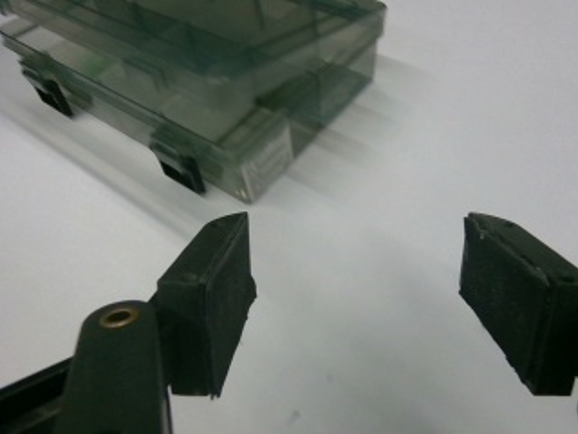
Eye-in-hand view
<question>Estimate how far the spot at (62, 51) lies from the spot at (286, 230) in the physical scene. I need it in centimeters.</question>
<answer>17.1 cm</answer>
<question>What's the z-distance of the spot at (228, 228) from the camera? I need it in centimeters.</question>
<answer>9.2 cm</answer>
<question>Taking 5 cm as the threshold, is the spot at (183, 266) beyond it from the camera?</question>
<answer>yes</answer>
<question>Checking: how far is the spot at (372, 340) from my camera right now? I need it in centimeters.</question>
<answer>15.8 cm</answer>
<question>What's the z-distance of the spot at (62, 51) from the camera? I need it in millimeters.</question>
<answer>239 mm</answer>
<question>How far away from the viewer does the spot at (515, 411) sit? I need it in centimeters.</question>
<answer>13.6 cm</answer>
